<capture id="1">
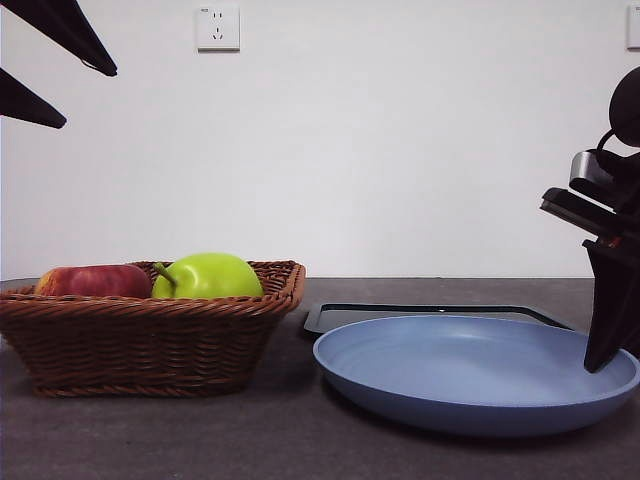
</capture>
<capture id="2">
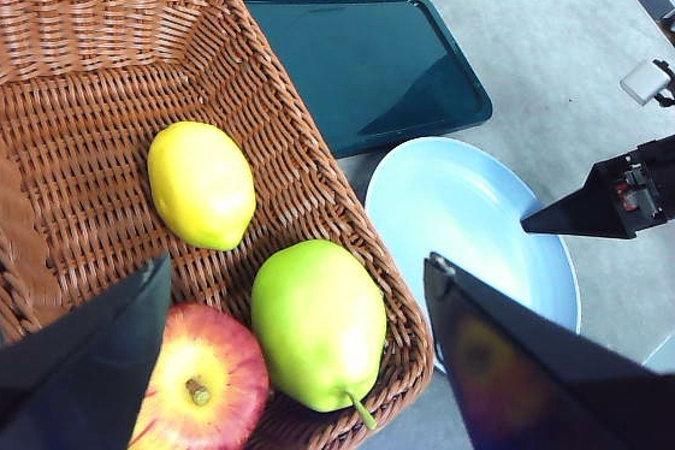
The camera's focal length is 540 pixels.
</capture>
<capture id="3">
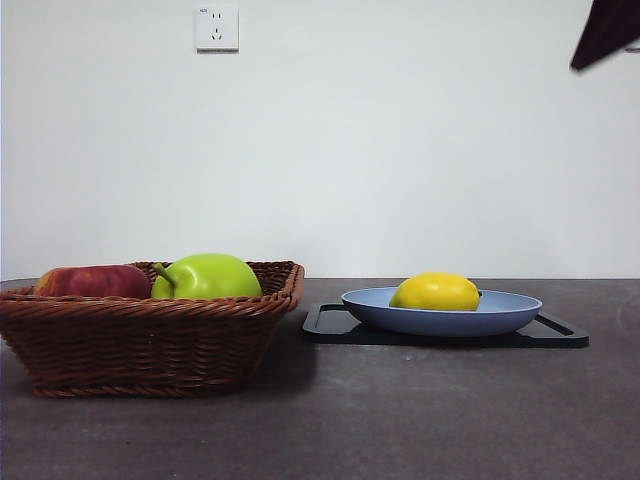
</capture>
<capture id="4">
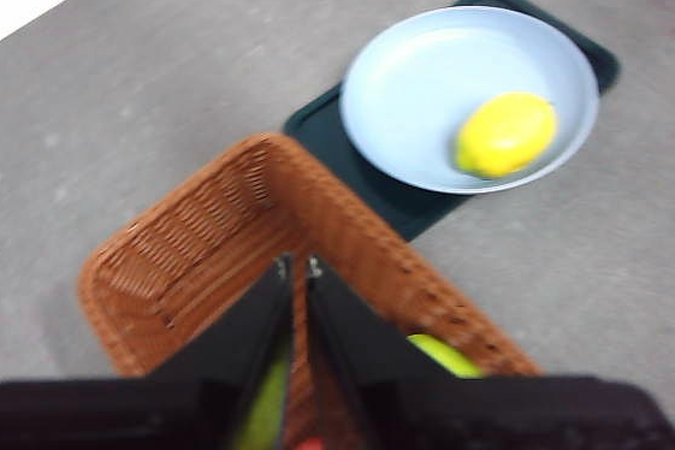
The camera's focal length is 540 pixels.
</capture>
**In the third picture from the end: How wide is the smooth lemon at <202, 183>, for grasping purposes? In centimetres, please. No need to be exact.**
Best guess: 6 cm.

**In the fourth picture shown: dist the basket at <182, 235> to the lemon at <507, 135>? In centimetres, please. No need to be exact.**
Around 26 cm.

